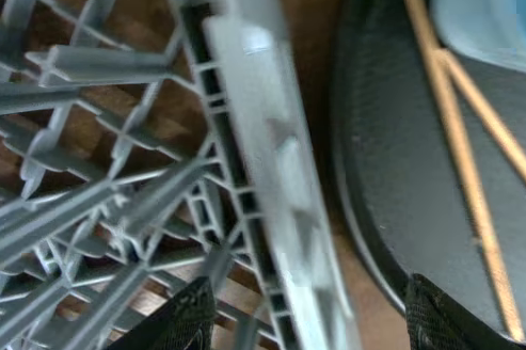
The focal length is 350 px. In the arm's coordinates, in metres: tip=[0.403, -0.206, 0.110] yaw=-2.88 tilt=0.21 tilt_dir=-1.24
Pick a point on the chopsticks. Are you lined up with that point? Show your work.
Chopsticks: pixel (472, 193)
Where the gripper would land: (314, 183)
Error right in the picture ≈ 0.093 m
Error up in the picture ≈ -0.005 m
Picture right, in the arm's axes = (cos(yaw), sin(yaw)) = (cos(-2.88), sin(-2.88)) = (-0.966, -0.259)
Picture up, in the arm's axes = (-sin(yaw), cos(yaw)) = (0.259, -0.966)
Move = error right · picture right + error up · picture up = 0.093 · (-0.966, -0.259) + (-0.005) · (0.259, -0.966) = (-0.091, -0.019) m
New position = tip + move = (0.403, -0.206) + (-0.091, -0.019) = (0.312, -0.225) m
Distance to move = √((-0.091)² + (-0.019)²) = 0.093 m
Lined up (within 0.02 m)? 0.093 ≥ 0.02, so no
